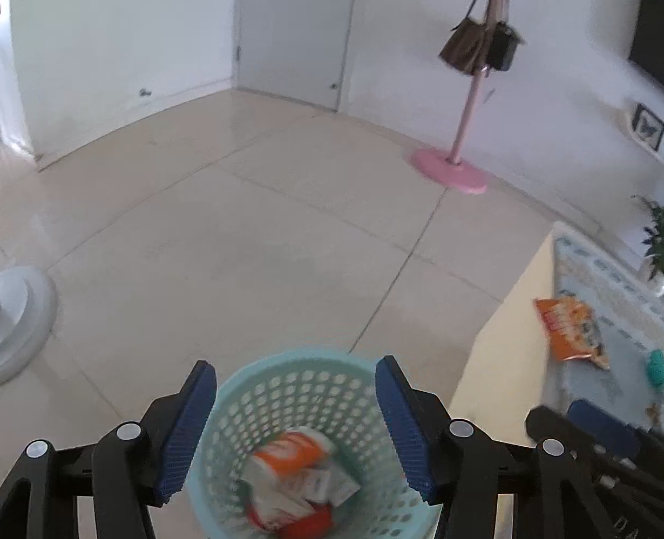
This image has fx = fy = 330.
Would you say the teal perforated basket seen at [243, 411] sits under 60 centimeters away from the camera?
Yep
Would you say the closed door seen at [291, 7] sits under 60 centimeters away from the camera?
Nope
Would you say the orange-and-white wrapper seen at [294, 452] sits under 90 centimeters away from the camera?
Yep
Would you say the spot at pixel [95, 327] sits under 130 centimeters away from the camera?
Yep
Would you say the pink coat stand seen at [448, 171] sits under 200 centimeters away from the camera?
Yep
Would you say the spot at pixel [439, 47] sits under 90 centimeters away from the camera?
Nope
